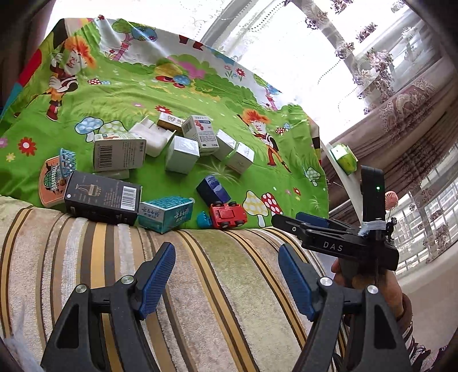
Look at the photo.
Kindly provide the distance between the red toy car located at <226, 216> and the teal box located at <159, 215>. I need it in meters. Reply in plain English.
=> A string stretched from the red toy car located at <226, 216> to the teal box located at <159, 215> would measure 0.107 meters.
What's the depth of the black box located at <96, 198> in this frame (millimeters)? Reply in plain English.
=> Measured from the camera, the black box located at <96, 198> is 137 millimeters away.
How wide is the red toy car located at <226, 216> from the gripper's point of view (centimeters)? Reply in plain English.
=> To grasp the red toy car located at <226, 216>, the gripper must open about 3.5 centimeters.
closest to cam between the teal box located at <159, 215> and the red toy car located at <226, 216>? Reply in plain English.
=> Of the teal box located at <159, 215> and the red toy car located at <226, 216>, the shallower in depth is the teal box.
